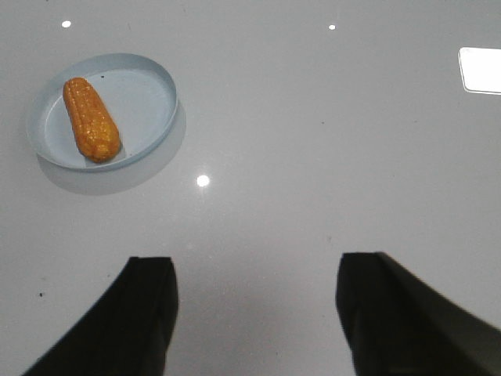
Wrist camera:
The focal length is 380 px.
### If you set the corn seen at (x=95, y=128) next to the plate seen at (x=136, y=89) on a table, which would be smaller?
The corn

### Which horizontal direction must the corn seen at (x=95, y=128) itself travel to be centred in the picture?
Right

### what move in the camera's directions, left/right, up/down and forward/back, gets the plate seen at (x=136, y=89) to where the corn seen at (x=95, y=128) is? (in millimeters) Roughly is fine.
20 mm to the left; 63 mm down; 87 mm back

